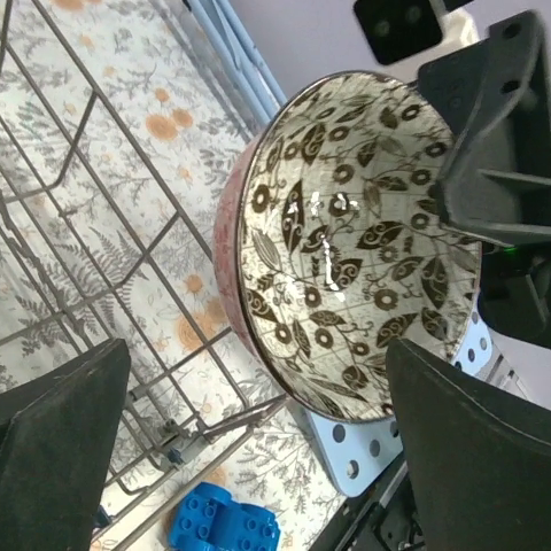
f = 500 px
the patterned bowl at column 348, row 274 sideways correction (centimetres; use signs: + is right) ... +3.7
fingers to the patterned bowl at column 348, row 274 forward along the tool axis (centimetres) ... 5.9
